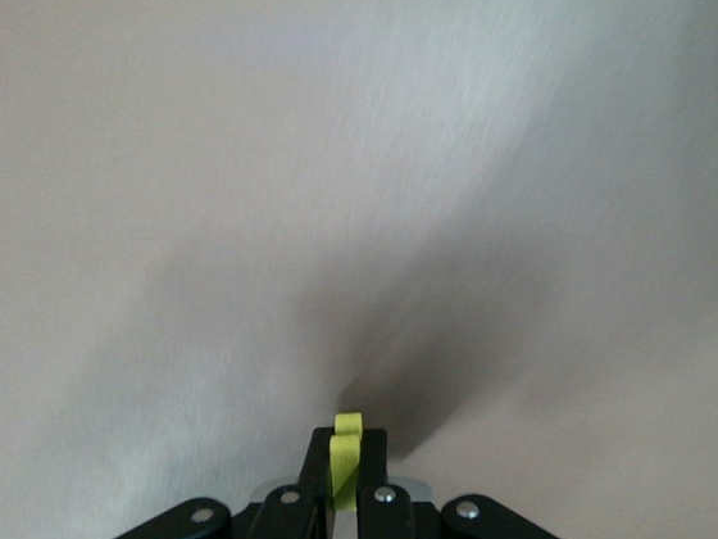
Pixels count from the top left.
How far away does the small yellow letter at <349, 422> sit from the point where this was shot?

153 mm

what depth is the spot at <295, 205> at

161 mm

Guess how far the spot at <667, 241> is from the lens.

153 mm

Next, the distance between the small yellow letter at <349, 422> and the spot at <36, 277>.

116 mm

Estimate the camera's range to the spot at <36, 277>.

170 mm

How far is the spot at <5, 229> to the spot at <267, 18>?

111 mm

